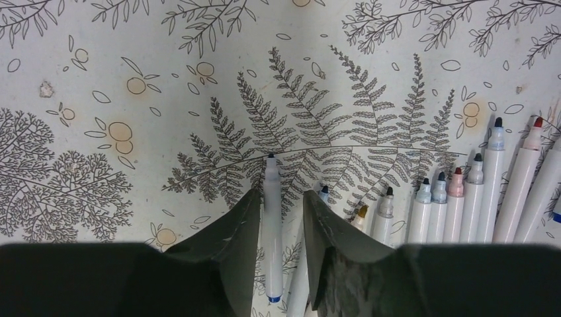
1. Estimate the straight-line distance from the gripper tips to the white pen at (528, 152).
13.7 centimetres
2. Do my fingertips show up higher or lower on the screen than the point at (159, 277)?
higher
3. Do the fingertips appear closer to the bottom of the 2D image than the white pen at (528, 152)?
yes
